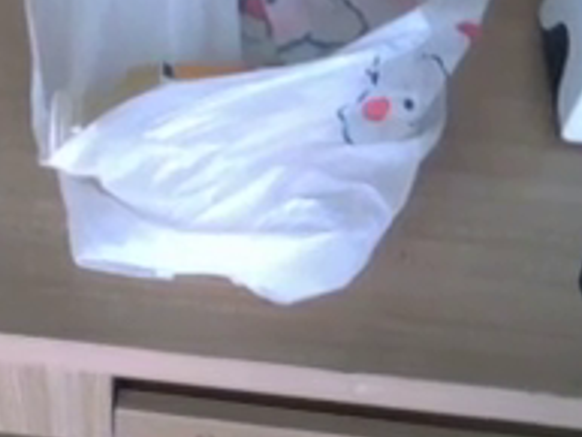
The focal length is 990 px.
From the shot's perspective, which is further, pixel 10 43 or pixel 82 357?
pixel 10 43

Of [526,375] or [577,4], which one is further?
[577,4]

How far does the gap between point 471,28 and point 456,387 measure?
0.624ft

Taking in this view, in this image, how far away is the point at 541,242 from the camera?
0.554 meters

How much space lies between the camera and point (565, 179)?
0.585 metres

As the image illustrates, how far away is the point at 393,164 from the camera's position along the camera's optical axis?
493 mm

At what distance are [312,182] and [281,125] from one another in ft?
0.097

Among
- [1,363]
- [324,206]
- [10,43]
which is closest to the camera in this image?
[324,206]

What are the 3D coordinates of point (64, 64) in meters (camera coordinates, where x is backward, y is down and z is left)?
(-0.550, -0.084, 0.124)

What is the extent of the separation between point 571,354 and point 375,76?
0.163m

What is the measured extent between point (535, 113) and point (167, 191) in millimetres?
242

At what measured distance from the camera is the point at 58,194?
526 mm

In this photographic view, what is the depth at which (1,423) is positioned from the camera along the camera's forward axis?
22.45 inches

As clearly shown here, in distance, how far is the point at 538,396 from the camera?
0.495 meters

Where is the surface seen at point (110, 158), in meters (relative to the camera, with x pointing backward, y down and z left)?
(-0.485, -0.029, 0.088)

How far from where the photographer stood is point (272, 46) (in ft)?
2.015

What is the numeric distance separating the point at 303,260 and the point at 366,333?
0.200 feet

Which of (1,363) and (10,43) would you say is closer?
(1,363)

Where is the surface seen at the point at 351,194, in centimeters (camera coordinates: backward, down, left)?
(-46.8, -1.0, -2.4)

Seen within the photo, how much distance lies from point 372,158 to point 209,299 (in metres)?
0.102

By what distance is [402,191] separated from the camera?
1.627ft

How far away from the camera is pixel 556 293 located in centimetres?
53.5

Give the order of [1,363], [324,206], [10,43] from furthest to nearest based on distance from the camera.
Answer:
[10,43], [1,363], [324,206]
